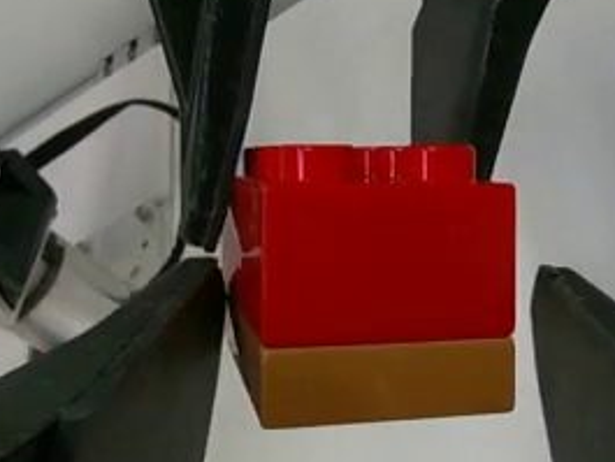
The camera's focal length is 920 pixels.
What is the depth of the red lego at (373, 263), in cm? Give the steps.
Real size ≈ 2.3 cm
Edge pixels: (373, 147), (373, 342)
Size in pixels = 342 − 147 = 195 px
Distance = focal length × real size / size in pixels = 920 × 2.3 / 195 = 10.9 cm
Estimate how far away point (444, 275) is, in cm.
11.0
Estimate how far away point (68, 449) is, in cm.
7.9
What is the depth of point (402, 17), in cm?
65.9
